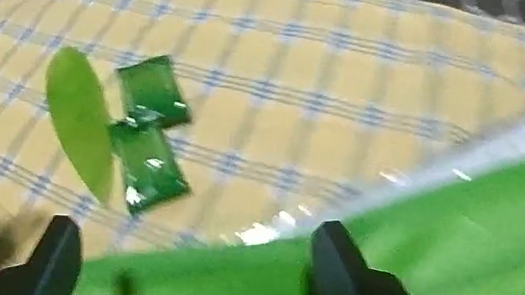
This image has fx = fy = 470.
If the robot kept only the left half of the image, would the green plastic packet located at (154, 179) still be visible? yes
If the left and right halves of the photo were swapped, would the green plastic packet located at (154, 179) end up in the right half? yes
